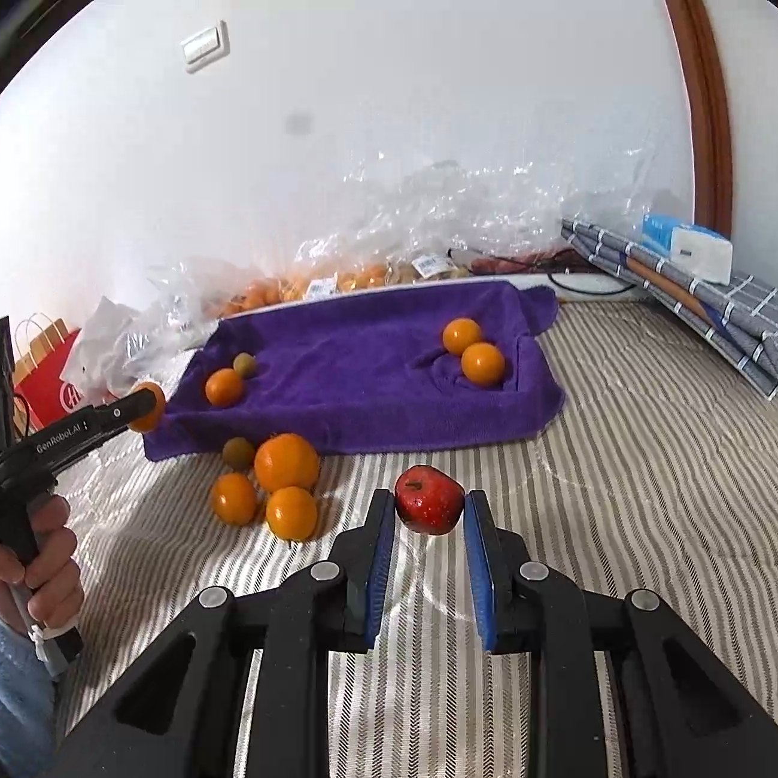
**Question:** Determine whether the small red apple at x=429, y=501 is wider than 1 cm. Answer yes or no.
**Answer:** Yes.

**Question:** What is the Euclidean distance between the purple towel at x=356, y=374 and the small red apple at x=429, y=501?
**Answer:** 23.5 cm.

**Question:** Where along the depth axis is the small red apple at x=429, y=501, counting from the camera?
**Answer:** 11.1 cm.

